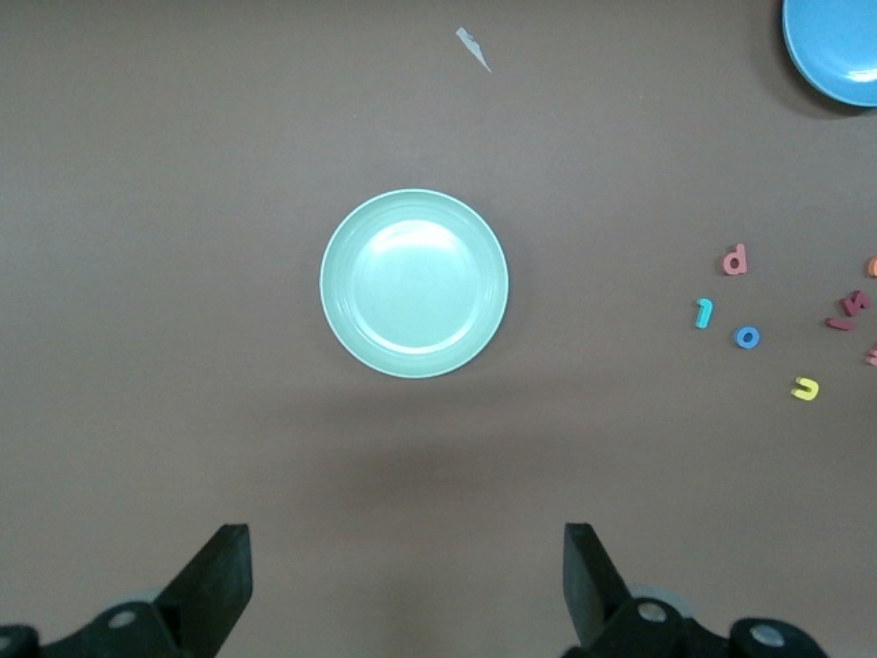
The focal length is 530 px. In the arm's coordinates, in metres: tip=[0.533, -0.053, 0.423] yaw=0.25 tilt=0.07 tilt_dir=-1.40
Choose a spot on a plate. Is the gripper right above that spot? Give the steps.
Plate: pixel (413, 273)
Going straight down, the gripper lands at: (435, 332)
Error right in the image ≈ -0.023 m
Error up in the image ≈ 0.064 m
Image right, in the arm's axes = (cos(yaw), sin(yaw)) = (cos(0.25), sin(0.25)) = (0.969, 0.247)
Image up, in the arm's axes = (-sin(yaw), cos(yaw)) = (-0.247, 0.969)
Move = error right × image right + error up × image up = -0.023 × (0.969, 0.247) + 0.064 × (-0.247, 0.969) = (-0.038, 0.056) m
New position = tip + move = (0.533, -0.053) + (-0.038, 0.056) = (0.495, 0.003) m
Distance to move = √((-0.038)² + 0.056²) = 0.068 m
Lined up (within 0.02 m)? 0.068 ≥ 0.02, so no
